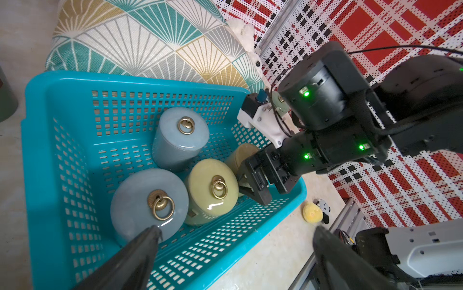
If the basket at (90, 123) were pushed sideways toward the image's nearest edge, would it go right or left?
left
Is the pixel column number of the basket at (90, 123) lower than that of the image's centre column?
yes
